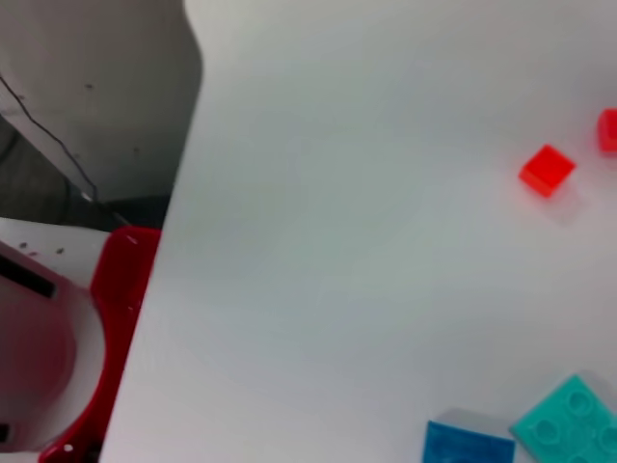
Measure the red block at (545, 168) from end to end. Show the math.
True span ≈ 1.6 cm
Opposite edges: (533, 158), (561, 183)
Apparent span = √((561 − 533)² + (183 − 158)²) = 38 px
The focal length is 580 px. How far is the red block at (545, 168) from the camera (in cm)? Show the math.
Depth = focal length × true span ÷ apparent span = 580 × 1.6 ÷ 38 = 24.4 cm
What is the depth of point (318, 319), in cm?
25.0
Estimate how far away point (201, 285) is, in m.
0.262
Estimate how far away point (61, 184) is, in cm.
122.9
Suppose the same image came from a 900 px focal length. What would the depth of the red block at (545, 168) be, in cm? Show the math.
Depth = focal length × true span ÷ apparent span = 900 × 1.6 ÷ 38 = 37.9 cm
